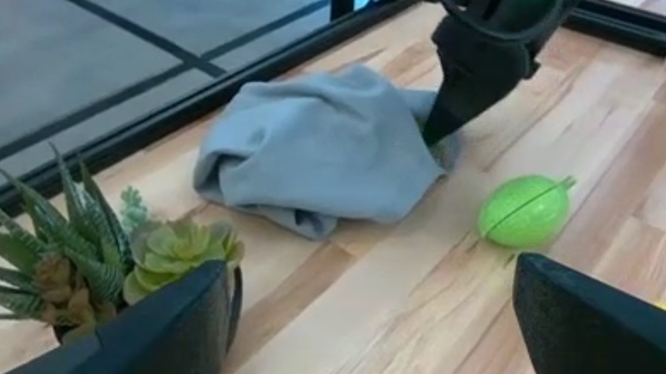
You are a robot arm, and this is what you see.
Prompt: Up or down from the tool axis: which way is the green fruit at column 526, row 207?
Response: down

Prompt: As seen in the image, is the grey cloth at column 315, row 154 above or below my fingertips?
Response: above

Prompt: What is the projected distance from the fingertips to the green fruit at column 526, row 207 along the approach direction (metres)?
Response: 0.264 m

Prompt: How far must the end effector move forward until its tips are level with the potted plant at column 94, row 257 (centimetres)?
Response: 15.2 cm

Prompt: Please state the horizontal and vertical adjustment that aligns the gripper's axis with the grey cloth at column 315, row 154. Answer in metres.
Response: left 0.014 m and down 0.064 m

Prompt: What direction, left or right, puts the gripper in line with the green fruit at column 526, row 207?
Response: right

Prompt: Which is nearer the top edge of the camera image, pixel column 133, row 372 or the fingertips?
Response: the fingertips

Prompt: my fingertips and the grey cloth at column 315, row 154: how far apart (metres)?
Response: 0.307 m

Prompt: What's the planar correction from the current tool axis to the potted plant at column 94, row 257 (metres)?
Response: left 0.123 m and down 0.074 m

